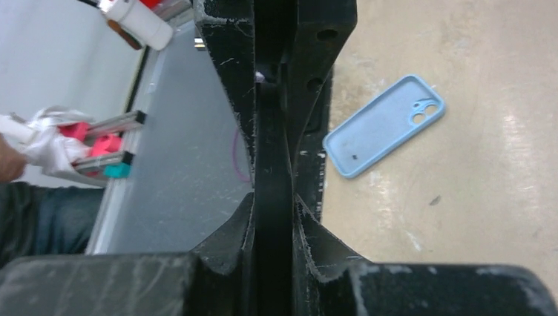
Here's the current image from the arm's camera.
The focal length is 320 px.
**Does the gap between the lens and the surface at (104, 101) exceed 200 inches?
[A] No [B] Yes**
A

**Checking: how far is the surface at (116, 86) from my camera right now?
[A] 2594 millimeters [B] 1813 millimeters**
A

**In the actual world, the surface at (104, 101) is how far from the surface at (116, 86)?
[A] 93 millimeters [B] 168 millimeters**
B

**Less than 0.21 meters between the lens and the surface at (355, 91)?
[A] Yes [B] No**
B

